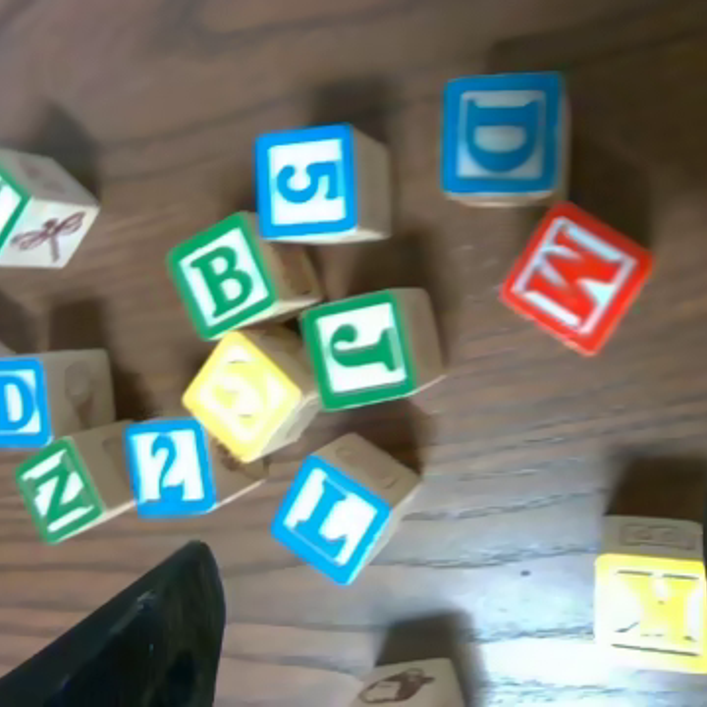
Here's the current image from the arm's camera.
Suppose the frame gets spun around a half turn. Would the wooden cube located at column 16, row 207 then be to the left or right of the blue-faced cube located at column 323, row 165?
right

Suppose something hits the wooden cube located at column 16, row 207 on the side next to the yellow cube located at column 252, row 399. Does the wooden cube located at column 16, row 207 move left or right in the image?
left

